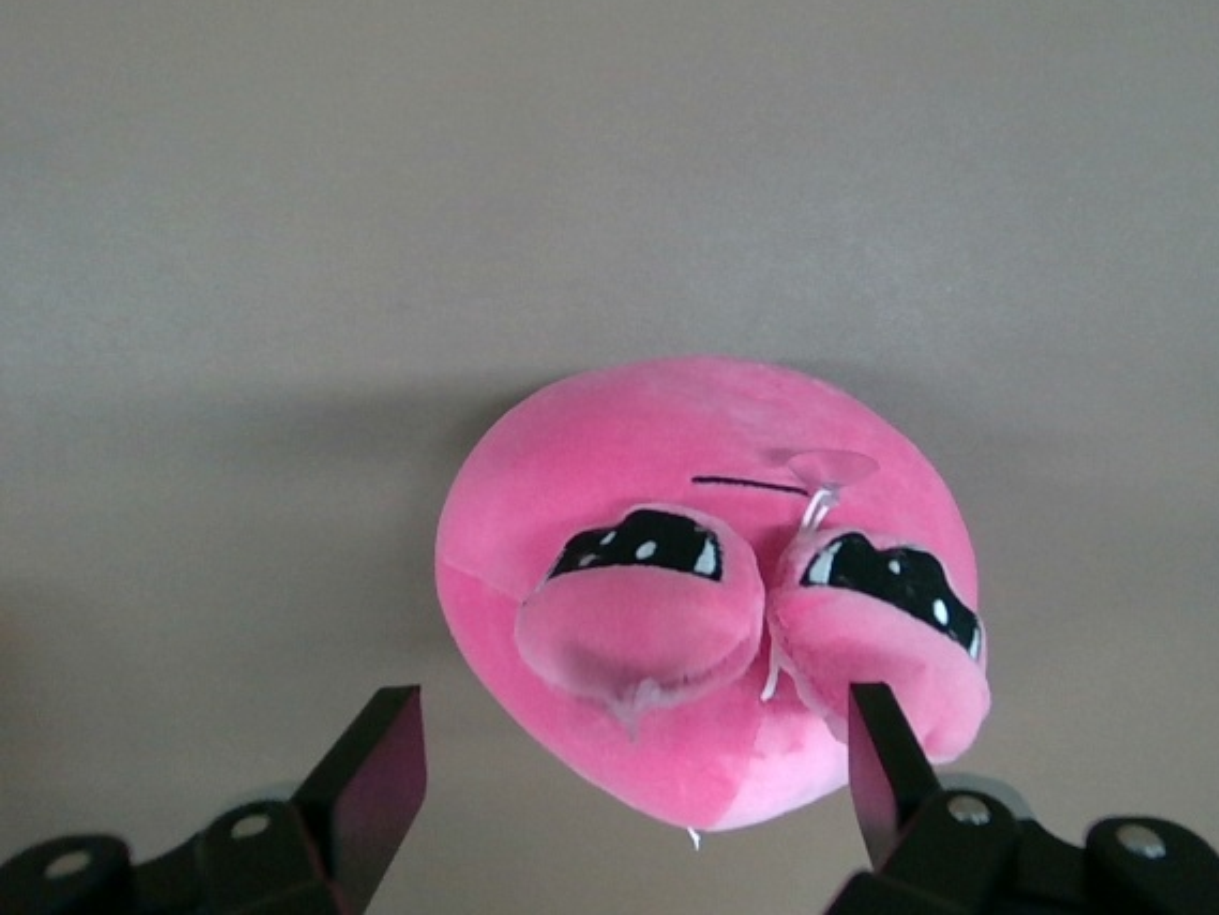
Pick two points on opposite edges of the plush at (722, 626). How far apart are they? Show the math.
Actual size ≈ 15.0 cm
Edges: (637, 364), (783, 812)
Size in the image = sqrt((783 - 637)^2 + (812 - 364)^2) = 471 px
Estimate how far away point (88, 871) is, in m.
0.10
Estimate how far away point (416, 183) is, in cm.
35.0
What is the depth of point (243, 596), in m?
0.36
